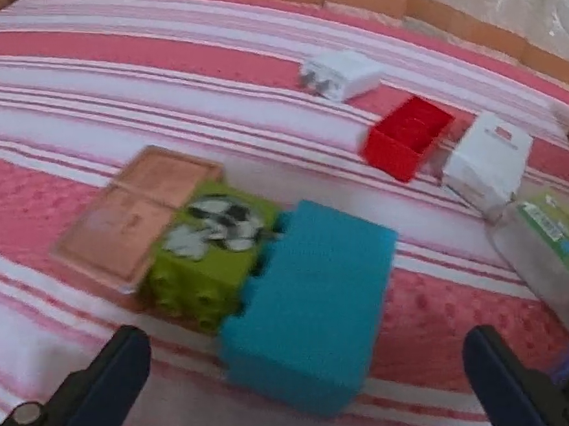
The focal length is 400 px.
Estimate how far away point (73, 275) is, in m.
0.12
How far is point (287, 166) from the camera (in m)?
0.20
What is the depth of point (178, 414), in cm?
11.1
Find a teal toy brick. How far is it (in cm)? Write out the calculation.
Pixel: (301, 340)
Endpoints: (245, 284), (378, 331)
Apparent size = sqrt((378 - 245)^2 + (331 - 284)^2) = 141 px
Physical size: about 4.1 cm
Distance from the camera = focal length * physical size / apparent size = 400 * 4.1 / 141 = 11.6 cm
